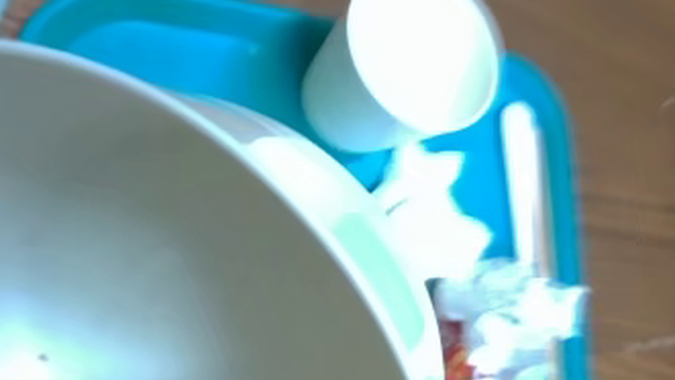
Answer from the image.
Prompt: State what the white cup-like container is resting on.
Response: The white cup-like container is resting on a blue tray.

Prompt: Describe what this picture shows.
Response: A blue tray on a brown wooden surface holds a white cup-like container, crumpled white material and a long pale object, with a large, rounded, pale object partly covering the view on the left.

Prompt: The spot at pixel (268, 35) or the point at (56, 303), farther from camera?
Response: The spot at pixel (268, 35)

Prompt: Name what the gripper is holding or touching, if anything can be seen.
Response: No gripper fingers are clearly visible, so it can't be told.

